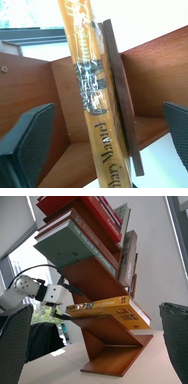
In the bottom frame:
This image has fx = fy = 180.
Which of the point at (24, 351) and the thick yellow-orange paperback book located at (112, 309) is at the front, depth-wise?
the point at (24, 351)
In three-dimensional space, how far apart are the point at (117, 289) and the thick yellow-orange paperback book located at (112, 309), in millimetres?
139 mm
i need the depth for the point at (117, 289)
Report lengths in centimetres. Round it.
61 cm
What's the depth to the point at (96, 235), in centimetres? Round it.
59 cm
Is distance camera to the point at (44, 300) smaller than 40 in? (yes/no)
yes
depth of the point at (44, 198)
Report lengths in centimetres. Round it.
54 cm
